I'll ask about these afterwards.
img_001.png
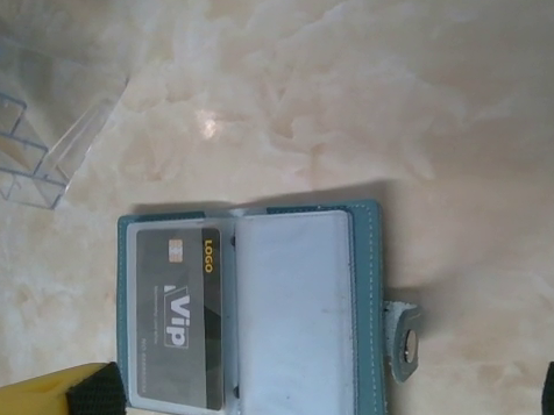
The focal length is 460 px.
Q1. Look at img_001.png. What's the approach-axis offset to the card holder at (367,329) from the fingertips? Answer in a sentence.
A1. Measured along the approach axis, the fingertips are short of the card holder at (367,329) by 7.3 cm.

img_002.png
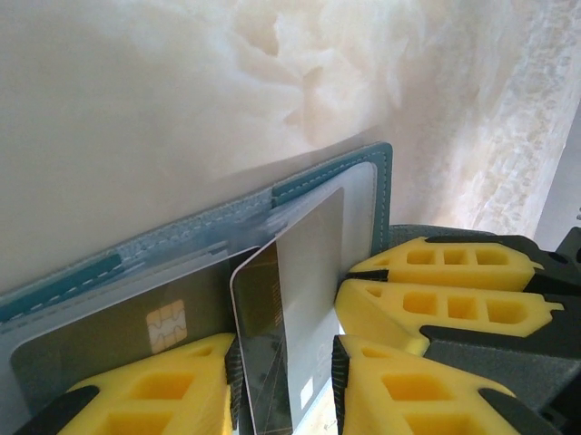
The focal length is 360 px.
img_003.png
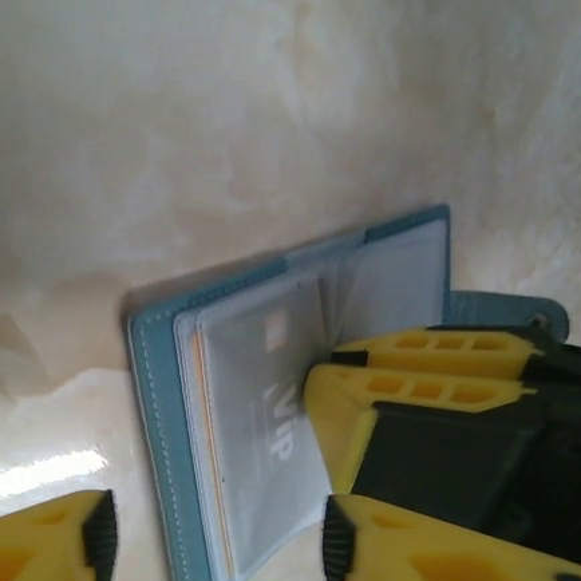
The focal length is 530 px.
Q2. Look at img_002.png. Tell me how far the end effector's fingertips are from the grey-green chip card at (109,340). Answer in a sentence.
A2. The gap between the jaw tips and the grey-green chip card at (109,340) is about 4.4 cm.

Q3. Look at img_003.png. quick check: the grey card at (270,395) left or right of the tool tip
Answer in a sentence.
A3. To grasp the grey card at (270,395), the jaws have to slide right.

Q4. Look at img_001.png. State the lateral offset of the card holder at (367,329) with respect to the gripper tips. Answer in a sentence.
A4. For the fingers to line up with the card holder at (367,329), the hand should shift 1.4 cm right.

